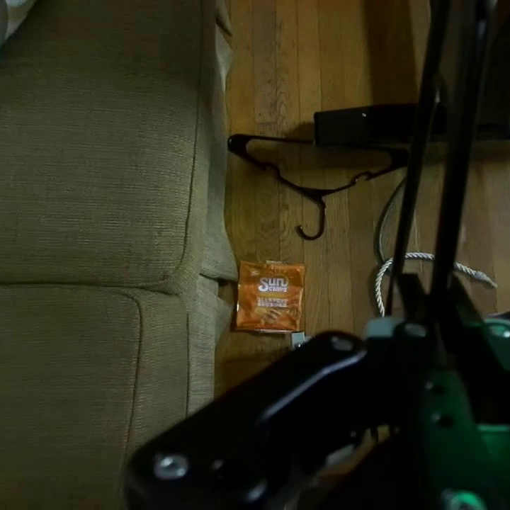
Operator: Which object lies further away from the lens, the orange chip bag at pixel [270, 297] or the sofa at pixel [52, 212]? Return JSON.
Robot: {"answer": "orange chip bag"}
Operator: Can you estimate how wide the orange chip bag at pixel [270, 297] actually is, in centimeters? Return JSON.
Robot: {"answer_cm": 14.8}
